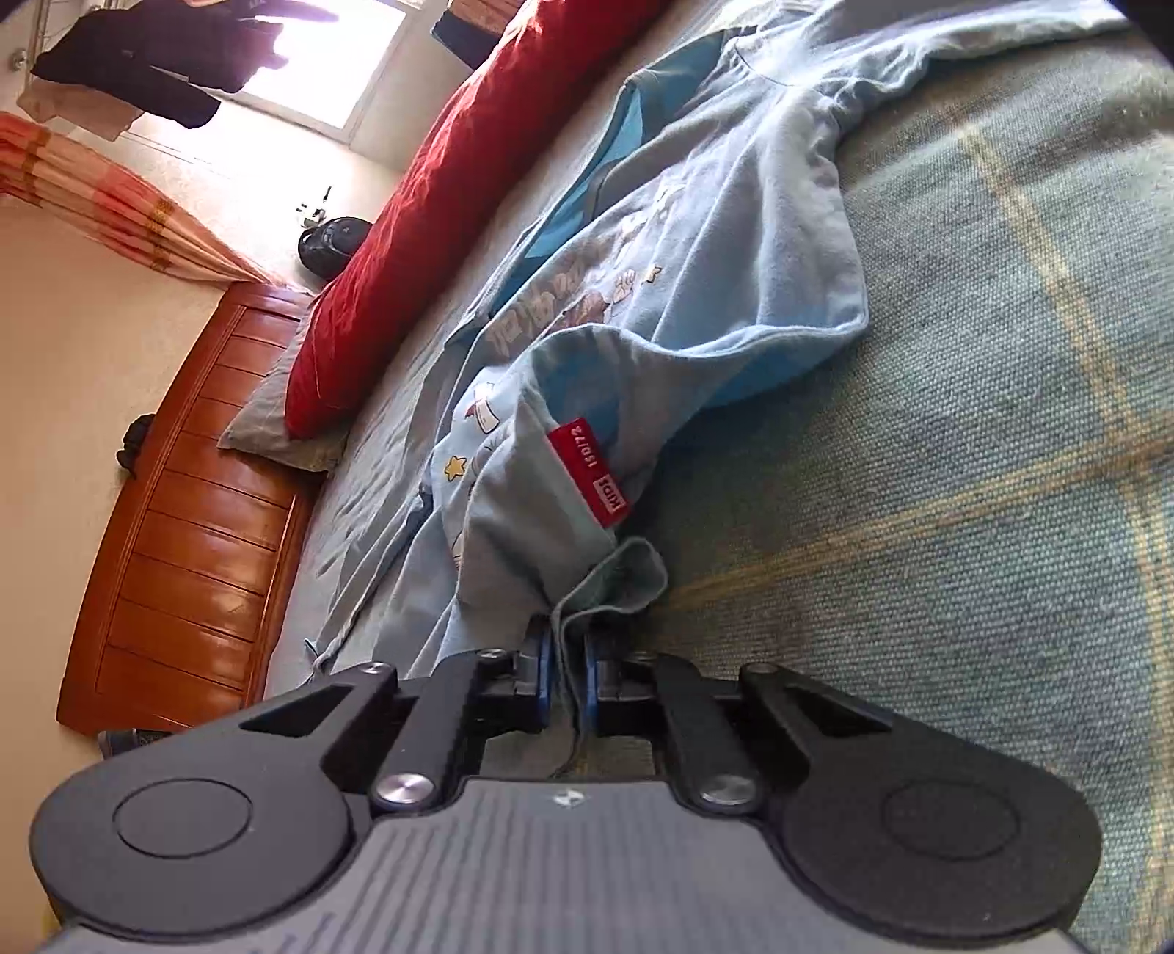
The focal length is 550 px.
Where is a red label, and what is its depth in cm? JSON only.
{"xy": [588, 470], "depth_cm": 13.1}
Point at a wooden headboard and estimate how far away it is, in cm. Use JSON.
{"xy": [191, 529], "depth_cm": 117.3}
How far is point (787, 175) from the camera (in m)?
0.14
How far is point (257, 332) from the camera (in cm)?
148.2
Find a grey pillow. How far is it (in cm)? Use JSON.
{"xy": [278, 431], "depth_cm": 127.2}
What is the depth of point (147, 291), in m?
1.32
